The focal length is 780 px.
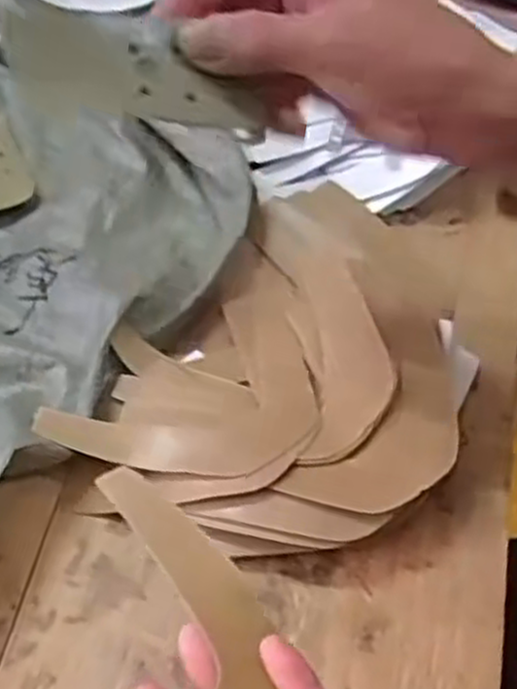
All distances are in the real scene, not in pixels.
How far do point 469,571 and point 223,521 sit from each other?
0.130 metres

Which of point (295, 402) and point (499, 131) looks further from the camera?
point (295, 402)

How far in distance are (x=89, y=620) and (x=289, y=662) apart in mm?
141

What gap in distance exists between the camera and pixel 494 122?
1.091 feet

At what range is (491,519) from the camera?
41.8 cm

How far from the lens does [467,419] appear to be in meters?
0.443

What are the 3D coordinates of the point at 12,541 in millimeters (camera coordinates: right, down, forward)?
(-129, 104, 392)

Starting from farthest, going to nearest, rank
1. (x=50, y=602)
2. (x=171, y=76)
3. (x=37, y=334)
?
(x=37, y=334), (x=50, y=602), (x=171, y=76)

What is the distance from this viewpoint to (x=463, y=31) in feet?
1.047

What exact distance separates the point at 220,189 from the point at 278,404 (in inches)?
6.56

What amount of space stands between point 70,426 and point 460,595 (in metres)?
0.218

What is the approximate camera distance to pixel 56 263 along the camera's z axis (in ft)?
1.548

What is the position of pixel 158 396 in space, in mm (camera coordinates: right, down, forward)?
(-54, 29, 418)

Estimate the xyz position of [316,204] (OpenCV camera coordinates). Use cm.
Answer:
(3.7, -8.8, 52.8)

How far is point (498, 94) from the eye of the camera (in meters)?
0.327

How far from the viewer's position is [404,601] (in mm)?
379

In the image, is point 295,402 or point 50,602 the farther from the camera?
point 295,402

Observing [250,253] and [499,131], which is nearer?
[499,131]

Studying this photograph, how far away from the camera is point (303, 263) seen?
0.500 m

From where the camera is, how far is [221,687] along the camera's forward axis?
10.39 inches

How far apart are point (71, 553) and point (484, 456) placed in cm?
22.9

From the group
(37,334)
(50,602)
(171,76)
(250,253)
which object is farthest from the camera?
(250,253)

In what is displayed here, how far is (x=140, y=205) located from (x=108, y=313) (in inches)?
4.79
